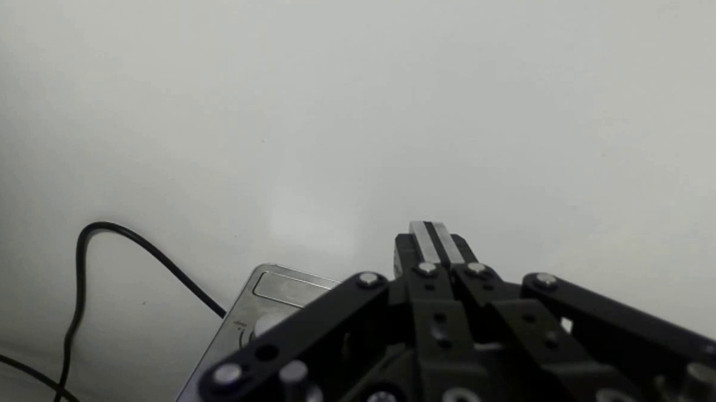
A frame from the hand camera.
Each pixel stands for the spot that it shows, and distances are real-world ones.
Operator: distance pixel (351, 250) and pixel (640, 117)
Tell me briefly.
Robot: Pixel (351, 250) and pixel (640, 117) sit about 217 mm from each other.
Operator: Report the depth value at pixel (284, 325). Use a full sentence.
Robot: From where the picture was taken, pixel (284, 325) is about 99 mm away.
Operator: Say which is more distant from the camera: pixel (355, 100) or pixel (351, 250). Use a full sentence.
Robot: Of pixel (355, 100) and pixel (351, 250), the more distant from the viewpoint is pixel (351, 250).
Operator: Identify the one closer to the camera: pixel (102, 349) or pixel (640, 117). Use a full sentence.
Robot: Between pixel (102, 349) and pixel (640, 117), the lens is nearest to pixel (640, 117).
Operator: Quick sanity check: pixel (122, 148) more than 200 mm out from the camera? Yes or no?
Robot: Yes
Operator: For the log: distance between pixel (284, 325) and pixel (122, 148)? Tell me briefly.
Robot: The Euclidean distance from pixel (284, 325) to pixel (122, 148) measures 292 mm.
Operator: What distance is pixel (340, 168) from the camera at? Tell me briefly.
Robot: Measured from the camera, pixel (340, 168) is 303 mm away.
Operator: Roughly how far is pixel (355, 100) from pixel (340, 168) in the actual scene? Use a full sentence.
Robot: The real-world distance between pixel (355, 100) and pixel (340, 168) is approximately 52 mm.
